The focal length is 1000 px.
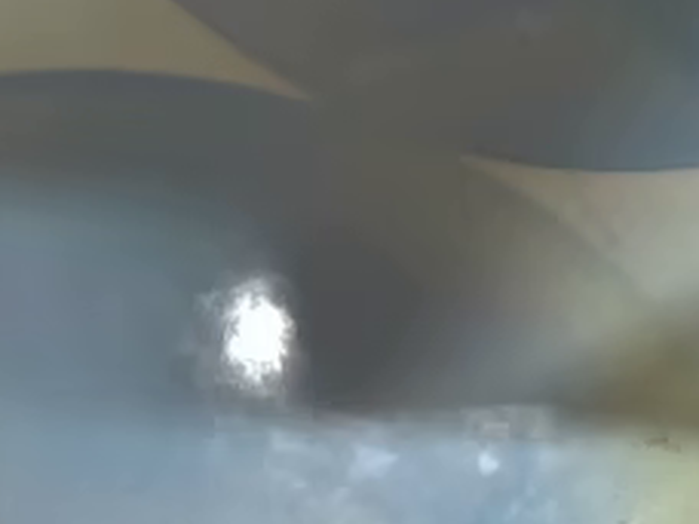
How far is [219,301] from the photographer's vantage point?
0.075 meters

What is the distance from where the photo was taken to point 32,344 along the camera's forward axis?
7.8cm

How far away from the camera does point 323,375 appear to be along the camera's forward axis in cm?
7.8

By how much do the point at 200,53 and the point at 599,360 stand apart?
3.7 centimetres

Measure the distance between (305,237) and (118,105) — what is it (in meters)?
0.016

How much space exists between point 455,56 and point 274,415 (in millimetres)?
32

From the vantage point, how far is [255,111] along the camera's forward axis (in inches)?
2.69

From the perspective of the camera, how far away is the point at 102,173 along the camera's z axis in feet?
0.234

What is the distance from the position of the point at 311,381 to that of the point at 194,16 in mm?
29

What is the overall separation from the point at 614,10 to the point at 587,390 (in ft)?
0.096

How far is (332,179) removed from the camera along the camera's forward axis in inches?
2.77

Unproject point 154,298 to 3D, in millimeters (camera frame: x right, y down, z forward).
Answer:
(-15, 3, 76)

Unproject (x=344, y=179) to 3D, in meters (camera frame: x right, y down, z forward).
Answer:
(0.000, -0.006, 0.070)

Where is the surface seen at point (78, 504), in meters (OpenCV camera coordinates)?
(-0.023, 0.021, 0.086)

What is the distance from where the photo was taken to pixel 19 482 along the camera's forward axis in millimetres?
85

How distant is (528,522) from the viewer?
0.273ft

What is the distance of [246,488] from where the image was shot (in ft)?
0.274
